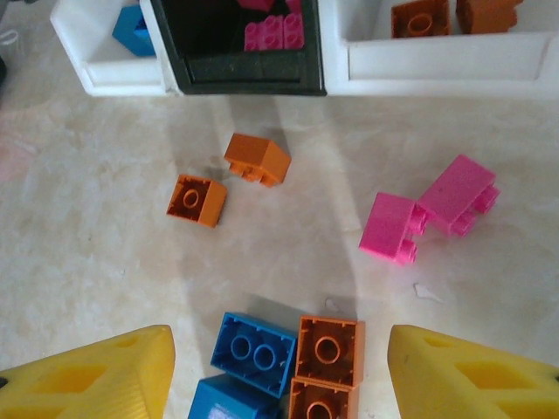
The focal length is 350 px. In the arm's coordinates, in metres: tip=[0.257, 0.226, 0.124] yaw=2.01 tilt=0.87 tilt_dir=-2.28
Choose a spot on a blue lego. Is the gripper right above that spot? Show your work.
Blue lego: at (253, 349)
Where the gripper would land: (364, 334)
Gap right in the image ≈ -0.063 m
Gap up in the image ≈ -0.008 m
Image right, in the arm's axes = (cos(yaw), sin(yaw)) = (cos(2.01), sin(2.01)) = (-0.425, 0.905)
Image up, in the arm's axes = (-sin(yaw), cos(yaw)) = (-0.905, -0.425)
Move = gap right × image right + gap up × image up = -0.063 × (-0.425, 0.905) + (-0.008) × (-0.905, -0.425) = (0.034, -0.054) m
Target = tip + move = (0.257, 0.226) + (0.034, -0.054) = (0.291, 0.172) m
Length of the move = √(0.034² + (-0.054)²) = 0.064 m
Lined up (within 0.02 m)? 0.064 ≥ 0.02, so no
